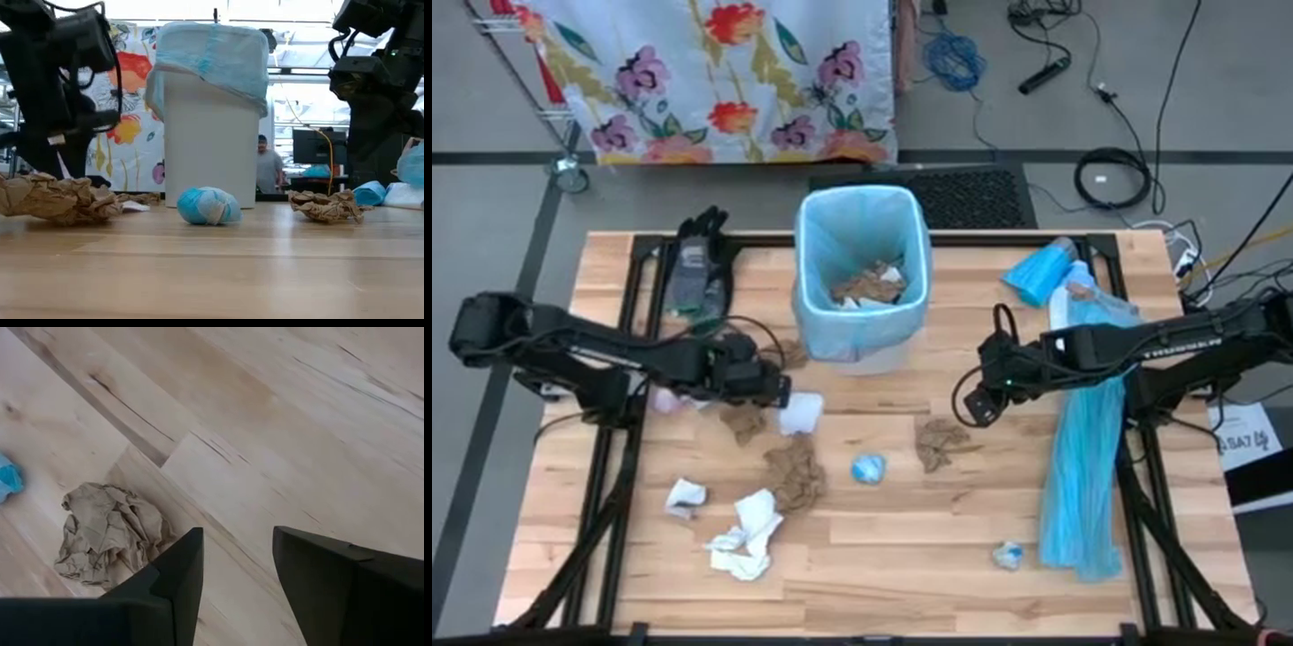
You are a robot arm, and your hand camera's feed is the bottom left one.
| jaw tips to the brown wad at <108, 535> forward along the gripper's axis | 2.8 in |
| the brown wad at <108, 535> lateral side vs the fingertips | left |
